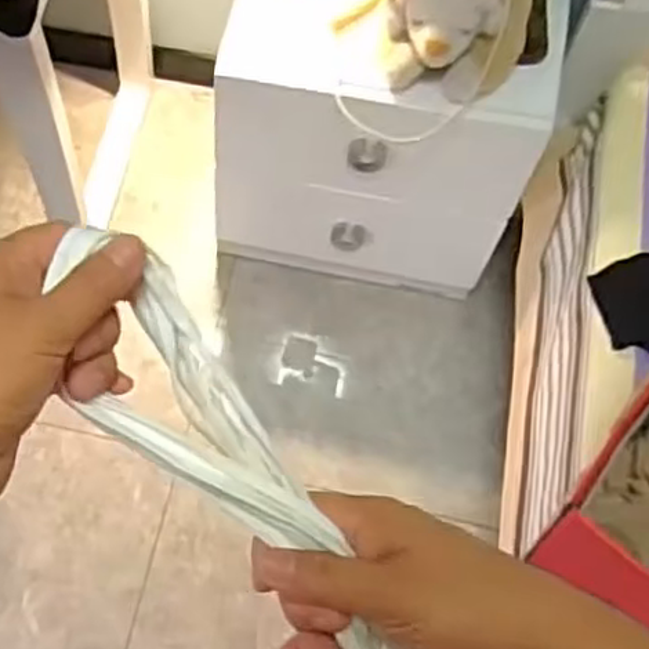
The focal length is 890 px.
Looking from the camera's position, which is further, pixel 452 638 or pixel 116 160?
pixel 116 160

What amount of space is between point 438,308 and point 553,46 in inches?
18.90

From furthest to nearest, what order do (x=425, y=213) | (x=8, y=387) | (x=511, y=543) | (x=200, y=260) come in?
1. (x=200, y=260)
2. (x=425, y=213)
3. (x=511, y=543)
4. (x=8, y=387)

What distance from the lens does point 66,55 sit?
177.8 centimetres

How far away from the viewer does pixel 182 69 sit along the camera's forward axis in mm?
1924

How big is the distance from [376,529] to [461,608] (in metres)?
0.047

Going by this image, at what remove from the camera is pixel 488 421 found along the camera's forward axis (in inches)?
59.86

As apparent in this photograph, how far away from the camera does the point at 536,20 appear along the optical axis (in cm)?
133.3

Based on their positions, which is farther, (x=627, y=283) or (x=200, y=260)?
(x=200, y=260)

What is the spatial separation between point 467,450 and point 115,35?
0.977 m

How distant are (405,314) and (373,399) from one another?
7.05 inches

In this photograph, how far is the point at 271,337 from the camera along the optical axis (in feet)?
5.145

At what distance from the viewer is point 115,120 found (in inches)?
68.28

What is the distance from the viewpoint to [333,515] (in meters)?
0.378

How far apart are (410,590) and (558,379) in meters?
0.887

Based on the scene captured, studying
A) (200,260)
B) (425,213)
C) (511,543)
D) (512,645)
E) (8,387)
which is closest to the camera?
(8,387)

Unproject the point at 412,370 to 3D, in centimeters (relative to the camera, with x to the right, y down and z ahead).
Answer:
(14.5, 8.4, 158.0)

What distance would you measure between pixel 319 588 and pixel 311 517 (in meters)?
0.030

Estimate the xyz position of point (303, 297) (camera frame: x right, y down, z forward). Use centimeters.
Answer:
(-4.3, -4.4, 158.2)

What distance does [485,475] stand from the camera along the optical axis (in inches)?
57.87

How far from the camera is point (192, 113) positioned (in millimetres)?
1818

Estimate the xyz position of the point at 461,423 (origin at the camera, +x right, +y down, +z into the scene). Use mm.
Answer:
(222, 169, 1525)

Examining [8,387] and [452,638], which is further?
[452,638]
